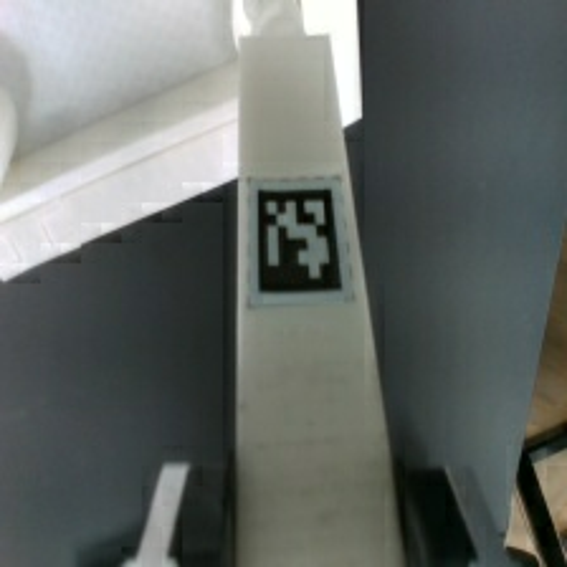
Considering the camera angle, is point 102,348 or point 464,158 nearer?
point 464,158

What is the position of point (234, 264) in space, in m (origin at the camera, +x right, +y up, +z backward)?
(-0.040, 0.006, -0.299)

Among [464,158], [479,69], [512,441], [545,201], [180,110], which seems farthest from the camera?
[512,441]

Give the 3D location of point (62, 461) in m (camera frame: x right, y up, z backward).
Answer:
(-0.205, -0.094, -0.365)

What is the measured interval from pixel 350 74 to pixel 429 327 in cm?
18.6

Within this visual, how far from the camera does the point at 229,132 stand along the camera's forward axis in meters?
0.222

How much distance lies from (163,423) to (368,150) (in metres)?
0.226

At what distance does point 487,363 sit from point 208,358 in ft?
0.861

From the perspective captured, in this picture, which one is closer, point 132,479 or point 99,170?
point 99,170

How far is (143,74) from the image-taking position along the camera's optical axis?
0.230 meters

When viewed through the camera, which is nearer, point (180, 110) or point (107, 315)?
point (180, 110)

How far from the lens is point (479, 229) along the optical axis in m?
0.314

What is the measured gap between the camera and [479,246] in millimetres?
322

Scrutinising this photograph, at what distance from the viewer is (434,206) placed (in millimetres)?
299

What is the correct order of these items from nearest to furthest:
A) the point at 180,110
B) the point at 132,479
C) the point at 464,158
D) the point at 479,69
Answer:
1. the point at 180,110
2. the point at 479,69
3. the point at 464,158
4. the point at 132,479

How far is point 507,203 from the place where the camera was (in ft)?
1.009

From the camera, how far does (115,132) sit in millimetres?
227

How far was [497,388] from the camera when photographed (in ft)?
1.324

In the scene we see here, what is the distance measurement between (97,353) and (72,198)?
0.363 feet

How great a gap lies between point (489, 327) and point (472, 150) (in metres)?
0.122

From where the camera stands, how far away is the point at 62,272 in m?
0.282

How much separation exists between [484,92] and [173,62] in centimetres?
19.9

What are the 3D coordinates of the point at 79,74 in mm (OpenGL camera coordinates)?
(-117, 65, -225)
